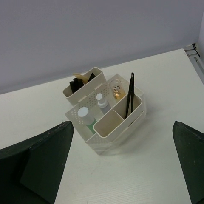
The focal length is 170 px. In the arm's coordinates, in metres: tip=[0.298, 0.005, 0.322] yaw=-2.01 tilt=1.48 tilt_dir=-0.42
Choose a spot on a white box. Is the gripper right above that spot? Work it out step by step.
White box: at (110, 142)
Where the gripper would land: (150, 185)
Gap right in the image: about -0.079 m
Gap up in the image: about 0.083 m
Image right, in the arm's axes = (cos(yaw), sin(yaw)) = (cos(-2.01), sin(-2.01)) = (-0.425, -0.905)
Image up, in the arm's axes = (-sin(yaw), cos(yaw)) = (0.905, -0.425)
Move = gap right * image right + gap up * image up = -0.079 * (-0.425, -0.905) + 0.083 * (0.905, -0.425) = (0.109, 0.036) m
Target = tip + move = (0.298, 0.005) + (0.109, 0.036) = (0.407, 0.041) m
Distance to move = sqrt(0.109^2 + 0.036^2) = 0.115 m
Lined up (within 0.02 m)? 0.115 >= 0.02, so no
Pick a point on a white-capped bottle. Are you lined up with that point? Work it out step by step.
White-capped bottle: at (84, 115)
Where the gripper would land: (150, 185)
Gap right in the image: about -0.144 m
Gap up in the image: about 0.148 m
Image right, in the arm's axes = (cos(yaw), sin(yaw)) = (cos(-2.01), sin(-2.01)) = (-0.425, -0.905)
Image up, in the arm's axes = (-sin(yaw), cos(yaw)) = (0.905, -0.425)
Move = gap right * image right + gap up * image up = -0.144 * (-0.425, -0.905) + 0.148 * (0.905, -0.425) = (0.195, 0.067) m
Target = tip + move = (0.298, 0.005) + (0.195, 0.067) = (0.493, 0.072) m
Distance to move = sqrt(0.195^2 + 0.067^2) = 0.206 m
Lined up (within 0.02 m)? 0.206 >= 0.02, so no
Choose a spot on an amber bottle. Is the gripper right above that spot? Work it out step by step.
Amber bottle: at (117, 90)
Where the gripper would land: (150, 185)
Gap right in the image: about -0.065 m
Gap up in the image: about 0.232 m
Image right, in the arm's axes = (cos(yaw), sin(yaw)) = (cos(-2.01), sin(-2.01)) = (-0.425, -0.905)
Image up, in the arm's axes = (-sin(yaw), cos(yaw)) = (0.905, -0.425)
Move = gap right * image right + gap up * image up = -0.065 * (-0.425, -0.905) + 0.232 * (0.905, -0.425) = (0.238, -0.040) m
Target = tip + move = (0.298, 0.005) + (0.238, -0.040) = (0.536, -0.035) m
Distance to move = sqrt(0.238^2 + (-0.040)^2) = 0.241 m
Lined up (within 0.02 m)? 0.241 >= 0.02, so no
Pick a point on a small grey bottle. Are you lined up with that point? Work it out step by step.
Small grey bottle: at (101, 102)
Where the gripper would land: (150, 185)
Gap right in the image: about -0.111 m
Gap up in the image: about 0.200 m
Image right, in the arm's axes = (cos(yaw), sin(yaw)) = (cos(-2.01), sin(-2.01)) = (-0.425, -0.905)
Image up, in the arm's axes = (-sin(yaw), cos(yaw)) = (0.905, -0.425)
Move = gap right * image right + gap up * image up = -0.111 * (-0.425, -0.905) + 0.200 * (0.905, -0.425) = (0.228, 0.015) m
Target = tip + move = (0.298, 0.005) + (0.228, 0.015) = (0.526, 0.020) m
Distance to move = sqrt(0.228^2 + 0.015^2) = 0.228 m
Lined up (within 0.02 m)? 0.228 >= 0.02, so no
